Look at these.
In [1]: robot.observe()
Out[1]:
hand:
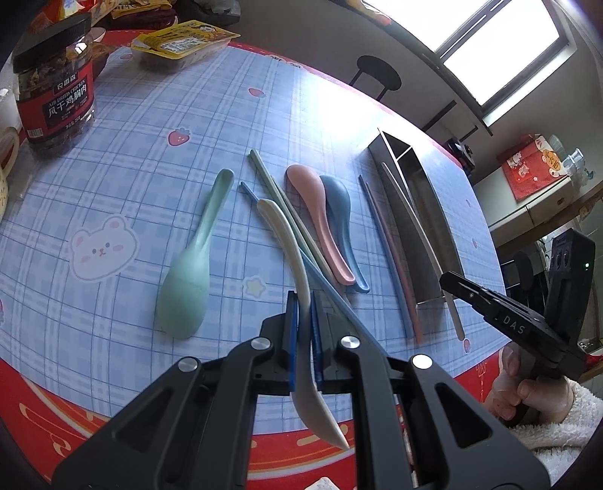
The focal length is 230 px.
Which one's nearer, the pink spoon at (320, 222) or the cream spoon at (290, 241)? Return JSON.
{"result": "cream spoon"}
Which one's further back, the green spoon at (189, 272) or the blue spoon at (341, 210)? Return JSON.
{"result": "blue spoon"}
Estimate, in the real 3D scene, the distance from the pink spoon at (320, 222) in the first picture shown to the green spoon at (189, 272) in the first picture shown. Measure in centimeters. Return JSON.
{"result_cm": 13.6}
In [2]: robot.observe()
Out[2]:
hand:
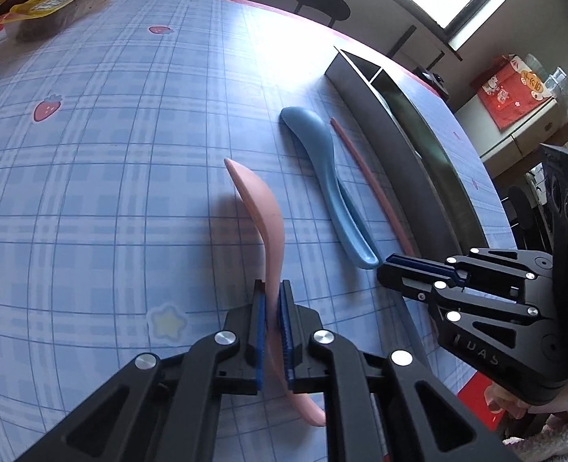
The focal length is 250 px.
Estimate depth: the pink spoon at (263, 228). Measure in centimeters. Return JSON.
{"result_cm": 11.9}
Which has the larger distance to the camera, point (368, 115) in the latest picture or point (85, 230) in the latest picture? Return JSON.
{"result": "point (368, 115) in the latest picture"}
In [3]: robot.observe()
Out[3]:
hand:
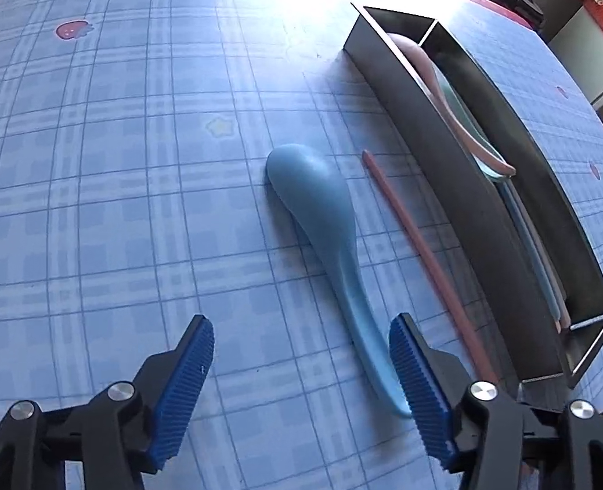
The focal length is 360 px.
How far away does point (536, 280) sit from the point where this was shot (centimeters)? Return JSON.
{"result_cm": 15.7}
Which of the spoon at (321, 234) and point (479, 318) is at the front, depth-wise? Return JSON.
{"result": "spoon at (321, 234)"}
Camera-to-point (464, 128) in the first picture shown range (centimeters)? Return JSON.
{"result_cm": 125.0}
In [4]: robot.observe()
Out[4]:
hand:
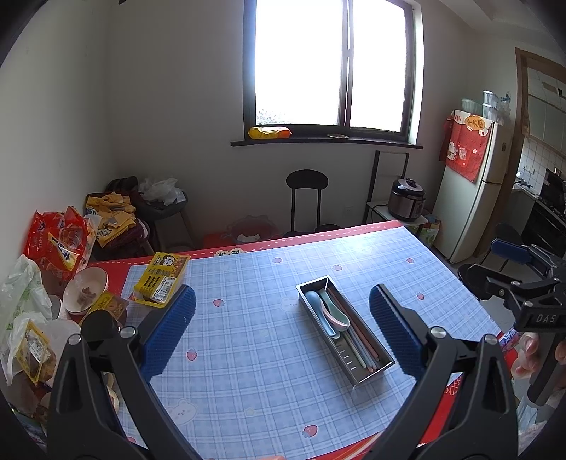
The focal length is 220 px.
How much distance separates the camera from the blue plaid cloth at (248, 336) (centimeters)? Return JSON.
{"result_cm": 44.2}
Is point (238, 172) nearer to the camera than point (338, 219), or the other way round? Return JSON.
{"result": "point (238, 172)"}
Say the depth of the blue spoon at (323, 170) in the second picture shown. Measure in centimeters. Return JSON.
{"result_cm": 17.5}
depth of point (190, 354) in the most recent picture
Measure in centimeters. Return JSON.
{"result_cm": 38.8}
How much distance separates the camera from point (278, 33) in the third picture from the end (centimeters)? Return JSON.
{"result_cm": 28.1}
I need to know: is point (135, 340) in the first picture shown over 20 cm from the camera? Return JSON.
{"result": false}
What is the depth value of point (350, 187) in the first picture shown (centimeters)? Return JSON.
{"result_cm": 29.3}
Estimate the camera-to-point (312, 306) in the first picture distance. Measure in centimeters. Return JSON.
{"result_cm": 10.6}
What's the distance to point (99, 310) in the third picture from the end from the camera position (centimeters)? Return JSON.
{"result_cm": 8.9}
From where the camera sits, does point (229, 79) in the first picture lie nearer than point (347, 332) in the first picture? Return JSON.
{"result": false}
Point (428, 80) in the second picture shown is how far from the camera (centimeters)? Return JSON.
{"result_cm": 101.9}
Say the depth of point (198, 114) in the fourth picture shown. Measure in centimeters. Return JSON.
{"result_cm": 105.8}
